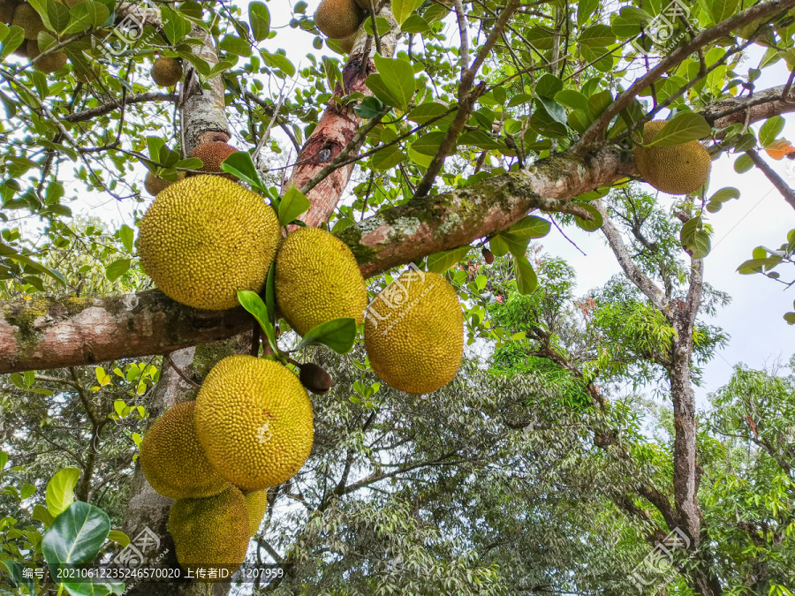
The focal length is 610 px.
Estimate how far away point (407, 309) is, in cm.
139.2
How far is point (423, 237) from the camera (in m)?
1.423
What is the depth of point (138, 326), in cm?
120.9
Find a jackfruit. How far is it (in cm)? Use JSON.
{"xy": [208, 242], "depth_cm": 117.4}
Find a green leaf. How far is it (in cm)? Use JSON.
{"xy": [76, 535], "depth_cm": 95.7}
